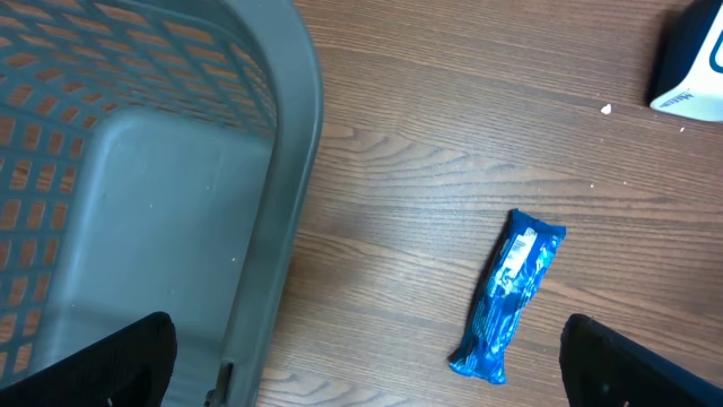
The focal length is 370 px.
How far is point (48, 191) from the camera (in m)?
0.352
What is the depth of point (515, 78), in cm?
41.6
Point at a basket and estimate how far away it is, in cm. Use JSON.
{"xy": [162, 102], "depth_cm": 36.7}
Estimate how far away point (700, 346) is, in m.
0.412
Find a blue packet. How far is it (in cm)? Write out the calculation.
Position in the image: (533, 237)
Endpoints: (474, 376), (538, 220)
Size in the image = √((538 − 474)² + (376 − 220)²) = 169 px
True size ≈ 18.1 cm
Distance = focal length × true size ÷ size in the image = 370 × 18.1 ÷ 169 = 39.6 cm
